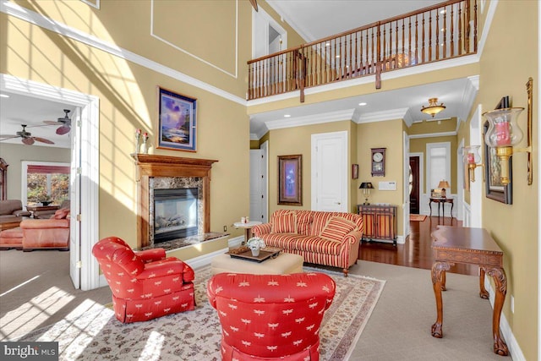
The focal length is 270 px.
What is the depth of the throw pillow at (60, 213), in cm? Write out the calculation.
Endpoints: (53, 215), (69, 214)
True size ~ 35.0 cm
Size in the image = sqrt((69 - 53)**2 + (215 - 214)**2) = 16 px
Distance = focal length * true size / size in the image = 270 * 35.0 / 16 = 590.6 cm
